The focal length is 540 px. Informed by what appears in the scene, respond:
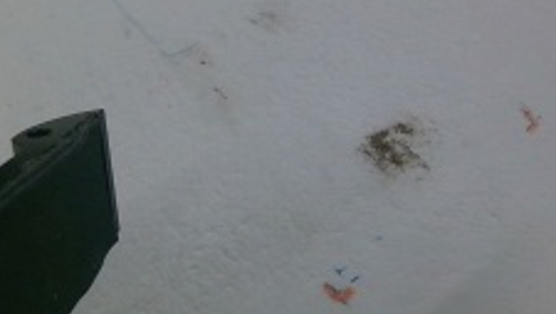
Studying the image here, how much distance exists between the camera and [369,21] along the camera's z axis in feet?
0.71

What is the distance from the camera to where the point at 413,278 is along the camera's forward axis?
0.533 feet

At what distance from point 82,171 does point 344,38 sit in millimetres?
144

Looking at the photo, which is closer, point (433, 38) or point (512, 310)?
point (512, 310)

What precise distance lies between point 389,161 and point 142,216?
82mm

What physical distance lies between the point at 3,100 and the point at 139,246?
7.3 cm

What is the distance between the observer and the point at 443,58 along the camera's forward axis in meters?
0.21

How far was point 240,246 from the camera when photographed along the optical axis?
16.5 centimetres

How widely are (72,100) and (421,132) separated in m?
0.12

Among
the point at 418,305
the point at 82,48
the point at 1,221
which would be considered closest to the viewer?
the point at 1,221

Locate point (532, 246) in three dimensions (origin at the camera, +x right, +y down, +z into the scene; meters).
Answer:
(0.082, 0.028, 0.169)

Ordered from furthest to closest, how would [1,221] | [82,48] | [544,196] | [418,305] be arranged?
[82,48] > [544,196] > [418,305] > [1,221]

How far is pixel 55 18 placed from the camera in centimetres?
20.7

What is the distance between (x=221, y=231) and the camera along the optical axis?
0.17 metres

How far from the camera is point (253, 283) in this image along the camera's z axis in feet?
0.52

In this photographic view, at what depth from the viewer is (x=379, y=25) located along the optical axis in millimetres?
215

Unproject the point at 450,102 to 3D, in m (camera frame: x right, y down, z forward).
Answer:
(0.065, -0.020, 0.196)

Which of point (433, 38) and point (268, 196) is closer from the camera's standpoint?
point (268, 196)

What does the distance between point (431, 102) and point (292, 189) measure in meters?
0.06

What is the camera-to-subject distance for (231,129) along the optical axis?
18.6 centimetres

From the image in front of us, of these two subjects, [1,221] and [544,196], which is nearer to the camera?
[1,221]

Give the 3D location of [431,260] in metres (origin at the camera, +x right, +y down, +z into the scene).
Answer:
(0.047, 0.032, 0.165)
